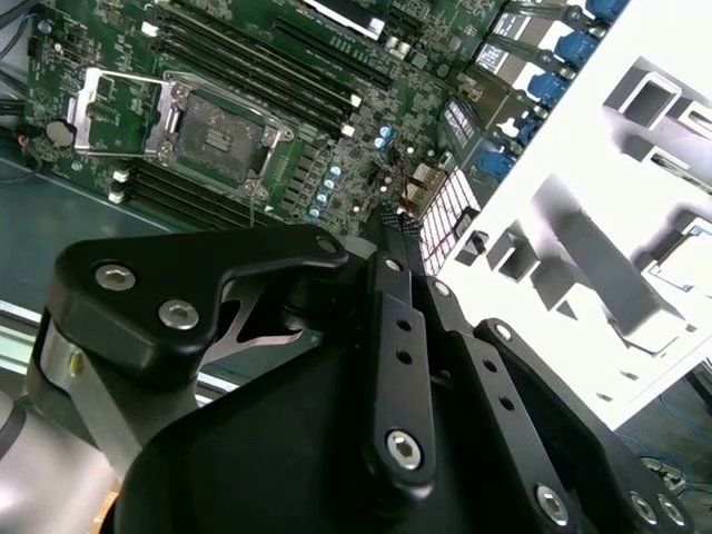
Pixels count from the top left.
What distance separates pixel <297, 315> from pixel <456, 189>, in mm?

roughly 206 mm

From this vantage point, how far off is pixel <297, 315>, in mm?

roughly 108 mm

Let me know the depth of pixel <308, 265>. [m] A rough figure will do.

roughly 0.10 m

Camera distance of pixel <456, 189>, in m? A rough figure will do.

roughly 0.29 m

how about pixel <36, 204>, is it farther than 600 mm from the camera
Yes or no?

no

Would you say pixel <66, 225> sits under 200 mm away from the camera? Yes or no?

no

